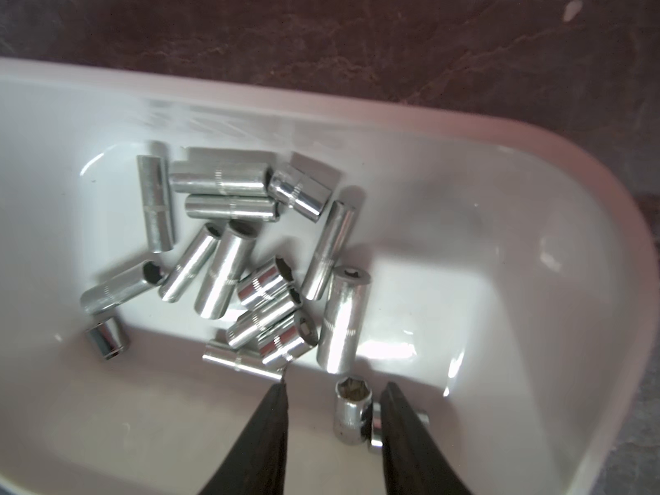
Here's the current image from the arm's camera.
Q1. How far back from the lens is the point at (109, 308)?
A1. 16.0 cm

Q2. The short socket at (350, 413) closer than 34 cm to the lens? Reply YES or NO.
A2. YES

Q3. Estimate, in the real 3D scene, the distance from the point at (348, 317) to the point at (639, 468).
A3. 17.4 cm

